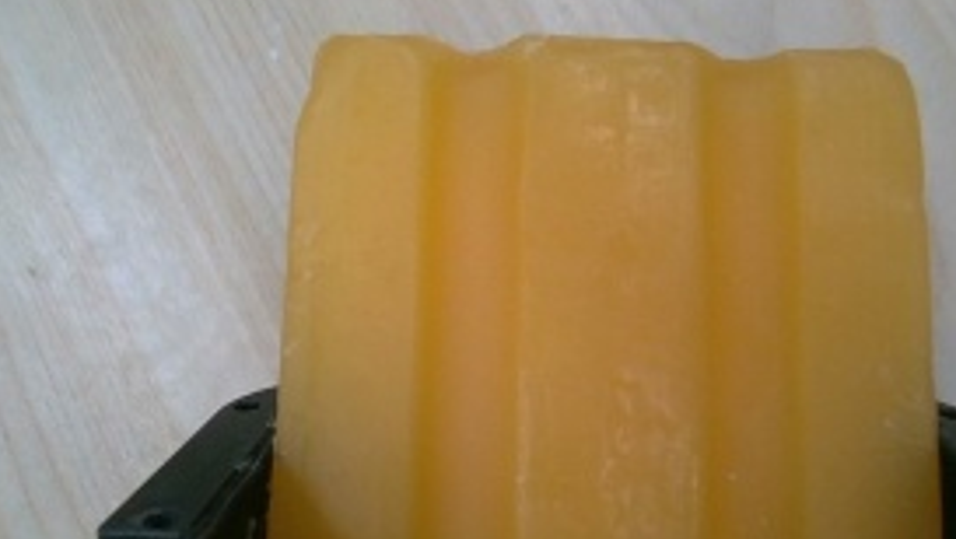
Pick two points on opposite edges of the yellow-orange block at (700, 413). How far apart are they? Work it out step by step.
True span ≈ 6.7 cm
Edges: (278, 413), (936, 413)
Span in the image = 936 − 278 = 658 px
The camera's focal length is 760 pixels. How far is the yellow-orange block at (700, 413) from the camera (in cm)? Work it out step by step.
Depth = focal length × true span ÷ span in the image = 760 × 6.7 ÷ 658 = 7.7 cm
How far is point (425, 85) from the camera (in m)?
0.08
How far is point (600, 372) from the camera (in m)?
0.08
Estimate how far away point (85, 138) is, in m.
0.14
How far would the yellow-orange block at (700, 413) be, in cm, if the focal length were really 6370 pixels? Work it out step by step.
Depth = focal length × true span ÷ span in the image = 6370 × 6.7 ÷ 658 = 64.9 cm
